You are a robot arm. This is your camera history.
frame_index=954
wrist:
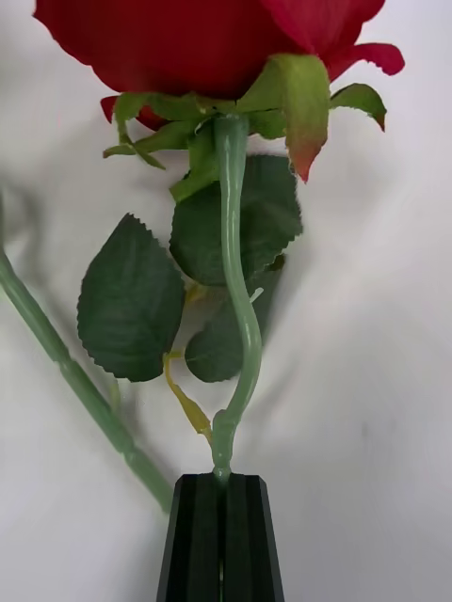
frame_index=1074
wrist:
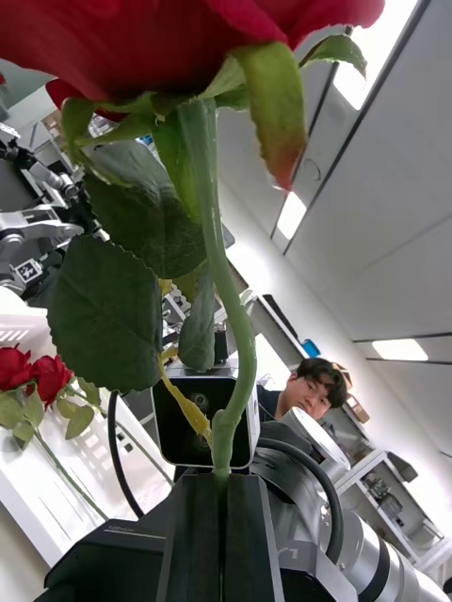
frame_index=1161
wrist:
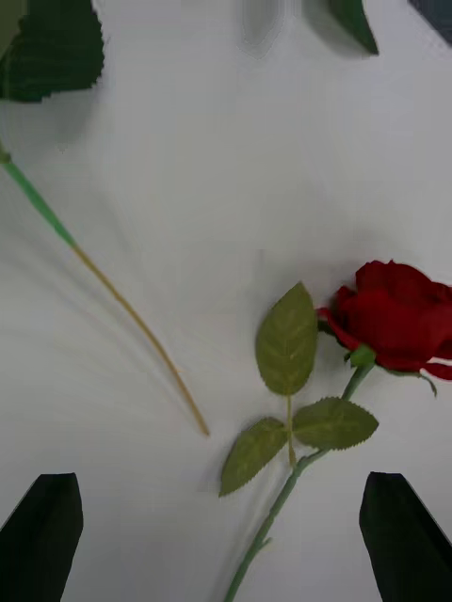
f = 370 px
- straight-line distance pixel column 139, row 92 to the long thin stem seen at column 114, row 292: 10.8 cm
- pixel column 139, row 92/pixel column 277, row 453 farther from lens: Pixel column 277, row 453
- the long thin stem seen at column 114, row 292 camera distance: 19.7 cm
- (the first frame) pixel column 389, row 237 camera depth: 15.2 cm
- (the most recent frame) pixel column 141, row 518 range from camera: 21.1 cm
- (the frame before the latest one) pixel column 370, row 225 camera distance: 363.6 cm
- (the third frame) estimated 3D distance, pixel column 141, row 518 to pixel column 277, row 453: 9.4 cm
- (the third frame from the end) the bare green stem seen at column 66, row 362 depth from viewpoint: 11.7 cm
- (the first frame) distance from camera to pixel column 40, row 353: 12.0 cm
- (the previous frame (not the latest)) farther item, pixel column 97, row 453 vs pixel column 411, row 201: Pixel column 411, row 201
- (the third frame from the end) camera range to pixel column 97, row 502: 11.6 cm
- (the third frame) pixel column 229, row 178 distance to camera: 22.2 cm
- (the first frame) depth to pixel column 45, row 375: 11.9 cm
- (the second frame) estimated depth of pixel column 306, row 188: 425.8 cm
